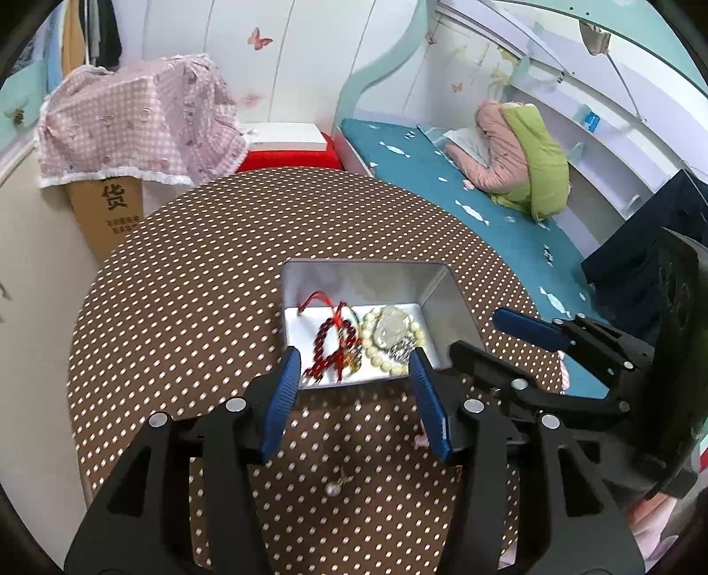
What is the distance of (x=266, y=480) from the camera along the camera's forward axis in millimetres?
151

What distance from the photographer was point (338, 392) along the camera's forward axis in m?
0.16

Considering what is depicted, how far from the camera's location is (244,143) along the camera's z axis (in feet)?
3.45

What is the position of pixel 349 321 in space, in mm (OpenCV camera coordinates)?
(-4, 33, 245)

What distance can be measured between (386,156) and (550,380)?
1.17 meters

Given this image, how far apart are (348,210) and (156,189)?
710 mm

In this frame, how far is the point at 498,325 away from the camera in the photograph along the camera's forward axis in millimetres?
174

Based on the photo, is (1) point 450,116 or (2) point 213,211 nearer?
(2) point 213,211

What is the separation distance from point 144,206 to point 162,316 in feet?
2.51

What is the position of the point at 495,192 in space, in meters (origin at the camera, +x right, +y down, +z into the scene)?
(0.706, -0.463, 1.171)

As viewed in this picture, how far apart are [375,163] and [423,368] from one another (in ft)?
3.76

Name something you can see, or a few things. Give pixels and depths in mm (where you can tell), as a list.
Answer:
- brown dotted table (199, 283): 237 mm
- blue bed (487, 208): 1114 mm
- silver tin box (447, 310): 233 mm
- small pearl earring (334, 487): 158 mm
- red bead bracelet (330, 350)
- cream bead bracelet (376, 354)

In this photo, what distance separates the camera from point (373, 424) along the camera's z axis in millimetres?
198

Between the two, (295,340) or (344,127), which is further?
(344,127)

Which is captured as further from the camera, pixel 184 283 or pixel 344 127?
pixel 344 127

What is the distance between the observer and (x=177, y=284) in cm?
22.9

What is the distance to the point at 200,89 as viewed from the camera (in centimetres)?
72.8

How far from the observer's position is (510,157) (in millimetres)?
1038
